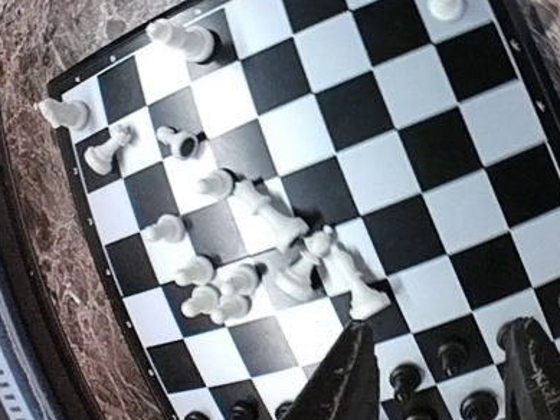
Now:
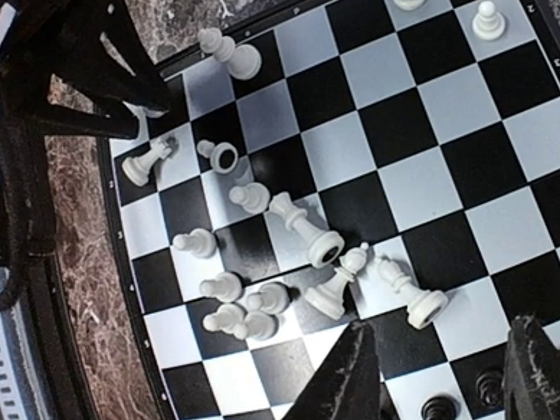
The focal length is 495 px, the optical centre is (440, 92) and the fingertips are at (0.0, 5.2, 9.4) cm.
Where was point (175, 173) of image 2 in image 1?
[138, 160]
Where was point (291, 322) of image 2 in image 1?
[263, 301]
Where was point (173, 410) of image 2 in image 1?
[161, 384]
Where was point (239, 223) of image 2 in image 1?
[205, 208]
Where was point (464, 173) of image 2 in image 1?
[421, 157]
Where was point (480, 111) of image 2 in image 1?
[436, 95]
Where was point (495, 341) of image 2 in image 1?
[454, 315]
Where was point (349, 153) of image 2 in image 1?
[307, 137]
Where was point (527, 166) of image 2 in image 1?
[483, 150]
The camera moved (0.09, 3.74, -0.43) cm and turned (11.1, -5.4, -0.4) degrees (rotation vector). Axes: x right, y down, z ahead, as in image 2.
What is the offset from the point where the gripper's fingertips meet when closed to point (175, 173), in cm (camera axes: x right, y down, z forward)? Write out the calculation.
Same point in image 1: (138, 160)
Lens distortion: large, but it has little effect on this depth
With the camera's turn undone = (138, 160) rotated by (-11.1, 5.4, 0.4) degrees = (186, 253)
Disparity in y = 253 - 173 = 80 px
Pixels from centre = 253 - 92 = 161 px
Depth = (focal length * move down - pixels from centre * move ahead) / disparity = (495 * 3.74 - 161 * (-0.43)) / 80 = (1851.3 - (-69.23)) / 80 = 1920.53 / 80 = 24.0 cm
Right of the camera ~ -14.4 cm
Down from the camera ~ 4.4 cm
Offset = (right, down, depth) - fingertips = (-14.4, 4.4, 24.0) - (0.0, 5.2, 9.4) = (-14.4, -0.8, 14.6) cm
Would closing now pinch that exact spot? no
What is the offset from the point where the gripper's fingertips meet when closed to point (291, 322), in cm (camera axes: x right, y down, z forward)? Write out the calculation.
Same point in image 1: (263, 301)
Lens distortion: large, but it has little effect on this depth
With the camera's turn undone = (263, 301) rotated by (-11.1, 5.4, 0.4) degrees = (296, 416)
Disparity in y = 416 - 322 = 94 px
Pixels from centre = 416 - 92 = 324 px
Depth = (focal length * move down - pixels from centre * move ahead) / disparity = (495 * 3.74 - 324 * (-0.43)) / 94 = (1851.3 - (-139.32)) / 94 = 1990.62 / 94 = 21.2 cm
Right of the camera ~ -7.1 cm
Down from the camera ~ 11.1 cm
Offset = (right, down, depth) - fingertips = (-7.1, 11.1, 21.2) - (0.0, 5.2, 9.4) = (-7.1, 5.9, 11.8) cm
Would closing now pinch that exact spot? no
